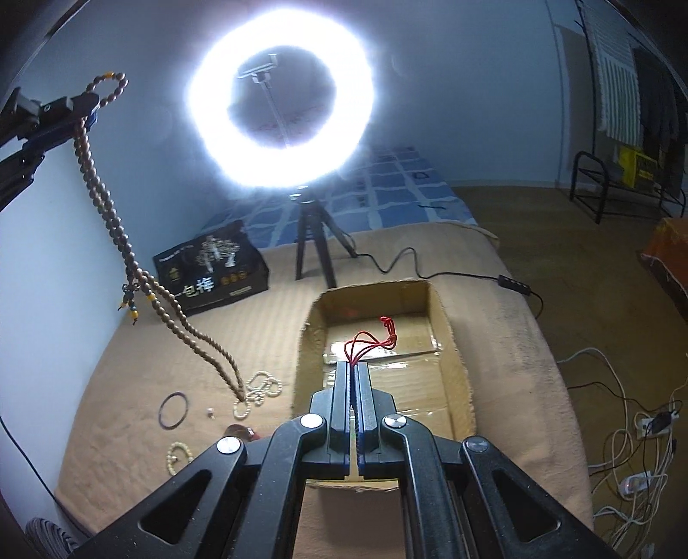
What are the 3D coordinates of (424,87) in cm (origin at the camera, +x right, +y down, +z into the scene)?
(46.3, -124.9, 114.8)

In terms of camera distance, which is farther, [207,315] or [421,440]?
[207,315]

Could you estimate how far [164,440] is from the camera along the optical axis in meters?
0.301

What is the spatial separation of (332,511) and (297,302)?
356 mm

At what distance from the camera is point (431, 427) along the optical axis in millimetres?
263

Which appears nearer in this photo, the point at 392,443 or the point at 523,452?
the point at 392,443

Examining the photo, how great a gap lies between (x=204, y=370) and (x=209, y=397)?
6.0 cm

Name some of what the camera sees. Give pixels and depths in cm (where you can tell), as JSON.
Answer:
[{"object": "pale bead bracelet", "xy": [179, 456]}, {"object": "white bead strands", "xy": [258, 394]}, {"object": "bed", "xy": [508, 344], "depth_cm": 32.3}, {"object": "cardboard box", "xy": [442, 344], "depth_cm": 31.5}, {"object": "red cord", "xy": [370, 342]}, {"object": "dark bangle", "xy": [174, 409]}]

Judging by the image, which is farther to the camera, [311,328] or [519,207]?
[519,207]

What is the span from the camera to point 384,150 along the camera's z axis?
132.0 centimetres

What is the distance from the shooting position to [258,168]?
1.190ft

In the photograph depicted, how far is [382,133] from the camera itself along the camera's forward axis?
54.39 inches

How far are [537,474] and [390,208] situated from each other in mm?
707

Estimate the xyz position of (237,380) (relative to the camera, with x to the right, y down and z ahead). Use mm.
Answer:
(-163, 123, 359)

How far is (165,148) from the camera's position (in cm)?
74.3

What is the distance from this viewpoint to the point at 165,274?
472 millimetres

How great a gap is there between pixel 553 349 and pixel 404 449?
2.716 feet

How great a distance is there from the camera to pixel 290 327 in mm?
437
